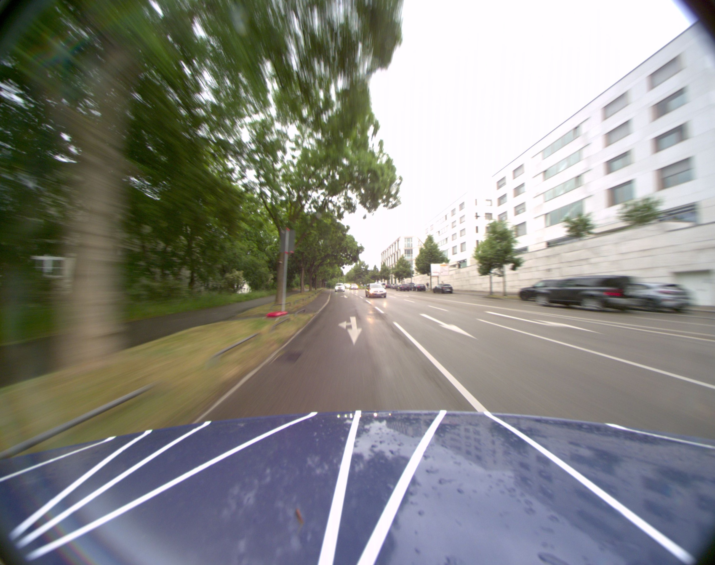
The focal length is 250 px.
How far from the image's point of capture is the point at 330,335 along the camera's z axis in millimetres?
8019

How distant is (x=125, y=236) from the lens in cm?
1864

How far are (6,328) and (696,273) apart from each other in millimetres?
31853

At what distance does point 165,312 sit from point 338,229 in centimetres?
1225

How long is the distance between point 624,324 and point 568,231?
2679 centimetres

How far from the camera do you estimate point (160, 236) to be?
28.0ft

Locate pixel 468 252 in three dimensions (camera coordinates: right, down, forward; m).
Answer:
(22.99, -6.82, 52.76)

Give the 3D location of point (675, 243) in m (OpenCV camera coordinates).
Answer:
(21.68, -2.88, 17.19)

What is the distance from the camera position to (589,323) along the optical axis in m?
9.96

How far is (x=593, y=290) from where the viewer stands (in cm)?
1313

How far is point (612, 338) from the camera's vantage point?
704cm

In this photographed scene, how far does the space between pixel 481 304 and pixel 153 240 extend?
19518mm

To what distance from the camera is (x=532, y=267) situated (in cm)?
2964

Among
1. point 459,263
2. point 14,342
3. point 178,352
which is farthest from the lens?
point 459,263

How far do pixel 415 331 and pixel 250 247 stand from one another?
27.5 metres

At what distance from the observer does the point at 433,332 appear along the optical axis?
27.0 feet

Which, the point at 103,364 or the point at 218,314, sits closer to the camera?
the point at 103,364

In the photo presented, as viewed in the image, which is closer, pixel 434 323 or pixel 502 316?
pixel 434 323

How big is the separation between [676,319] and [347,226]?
19.2 meters

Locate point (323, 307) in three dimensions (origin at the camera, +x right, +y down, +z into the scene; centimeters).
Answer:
(-238, 147, 1688)

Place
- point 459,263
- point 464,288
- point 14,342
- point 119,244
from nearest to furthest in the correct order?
point 14,342 → point 119,244 → point 464,288 → point 459,263

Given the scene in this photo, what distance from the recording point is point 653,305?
41.5ft

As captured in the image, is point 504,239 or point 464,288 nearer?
point 504,239
